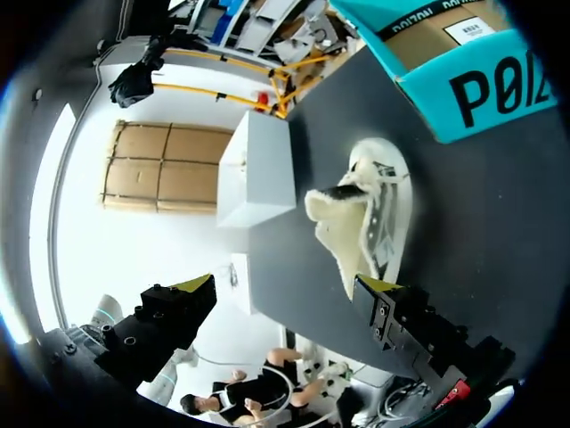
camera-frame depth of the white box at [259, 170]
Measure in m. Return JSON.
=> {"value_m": 0.467}
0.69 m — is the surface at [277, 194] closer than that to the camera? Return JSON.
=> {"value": true}
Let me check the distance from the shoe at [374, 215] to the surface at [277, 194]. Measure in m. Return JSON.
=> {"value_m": 0.304}
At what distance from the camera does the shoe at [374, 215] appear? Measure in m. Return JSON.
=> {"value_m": 0.209}
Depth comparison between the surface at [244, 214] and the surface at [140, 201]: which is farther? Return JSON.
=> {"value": "surface at [140, 201]"}
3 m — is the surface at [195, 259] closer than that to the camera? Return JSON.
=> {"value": true}
